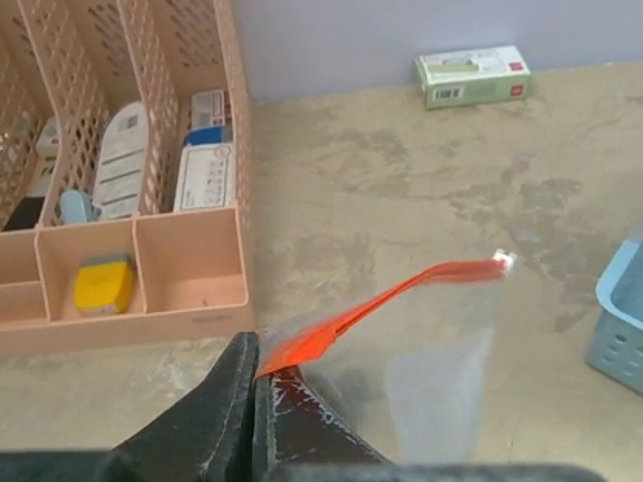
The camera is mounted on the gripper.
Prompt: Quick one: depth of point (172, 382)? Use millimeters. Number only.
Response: 477

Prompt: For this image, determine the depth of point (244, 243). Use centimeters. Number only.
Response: 49.1

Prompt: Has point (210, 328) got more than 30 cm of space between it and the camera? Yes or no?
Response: Yes.

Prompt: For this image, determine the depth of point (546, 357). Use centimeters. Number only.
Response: 47.0

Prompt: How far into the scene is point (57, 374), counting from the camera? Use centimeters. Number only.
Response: 48.8

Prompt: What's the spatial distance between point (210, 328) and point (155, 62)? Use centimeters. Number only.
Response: 28.1

